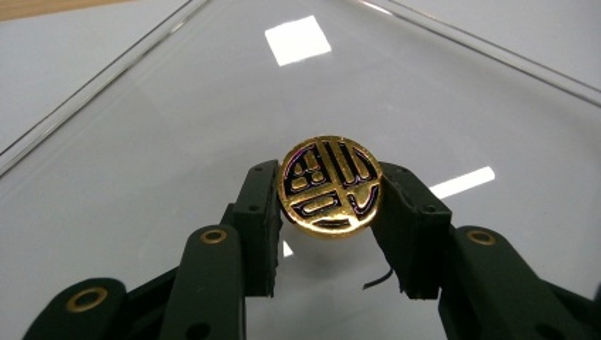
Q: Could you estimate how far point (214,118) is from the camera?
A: 155 mm
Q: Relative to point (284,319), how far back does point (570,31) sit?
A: 70 mm
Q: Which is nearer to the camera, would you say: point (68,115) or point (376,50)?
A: Point (68,115)
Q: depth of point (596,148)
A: 158 mm
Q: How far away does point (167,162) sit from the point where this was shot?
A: 145 mm
